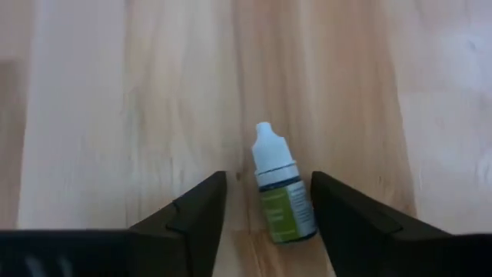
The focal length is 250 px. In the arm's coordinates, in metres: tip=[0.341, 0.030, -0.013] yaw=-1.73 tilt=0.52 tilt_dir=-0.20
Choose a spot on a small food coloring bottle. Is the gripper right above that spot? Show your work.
Small food coloring bottle: pixel (280, 201)
Going straight down, the gripper lands at: (270, 184)
Gap right in the picture ≈ 0.002 m
Gap up in the picture ≈ -0.007 m
Picture right, in the arm's axes = (cos(yaw), sin(yaw)) = (cos(-1.73), sin(-1.73)) = (-0.159, -0.987)
Picture up, in the arm's axes = (-sin(yaw), cos(yaw)) = (0.987, -0.159)
Move = gap right × picture right + gap up × picture up = 0.002 × (-0.159, -0.987) + (-0.007) × (0.987, -0.159) = (-0.007, -0.001) m
Target = tip + move = (0.341, 0.030) + (-0.007, -0.001) = (0.334, 0.029) m
Length of the move = √((-0.007)² + (-0.001)²) = 0.007 m
Lined up (within 0.02 m)? 0.007 < 0.02, so yes
